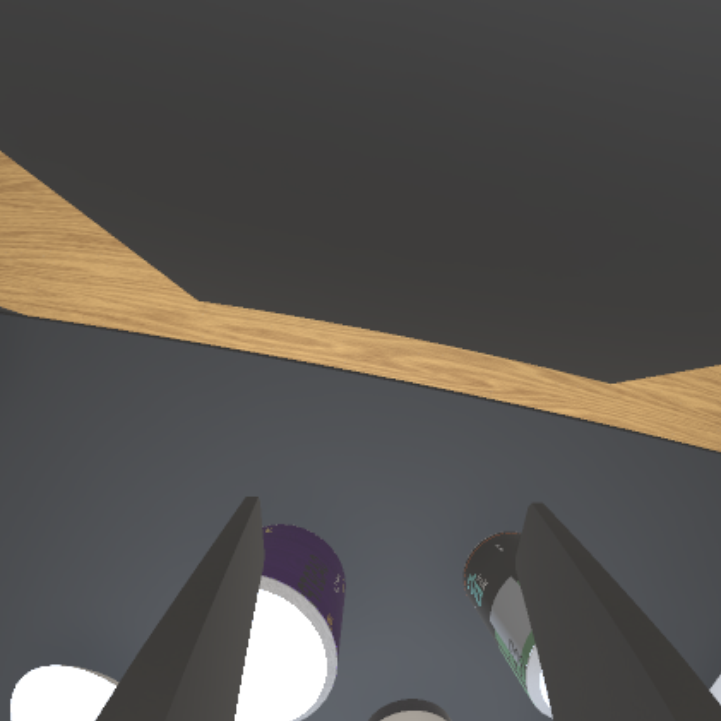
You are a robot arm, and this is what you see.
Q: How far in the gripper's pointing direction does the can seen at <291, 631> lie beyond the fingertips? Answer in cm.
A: 4.2 centimetres
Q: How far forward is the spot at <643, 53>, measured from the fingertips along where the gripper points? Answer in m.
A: 0.180 metres
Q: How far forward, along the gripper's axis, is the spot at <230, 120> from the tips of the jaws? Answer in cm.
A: 35.8 centimetres
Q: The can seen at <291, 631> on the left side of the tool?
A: Yes
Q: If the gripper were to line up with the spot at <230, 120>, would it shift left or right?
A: Left
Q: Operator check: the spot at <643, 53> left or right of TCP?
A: Right
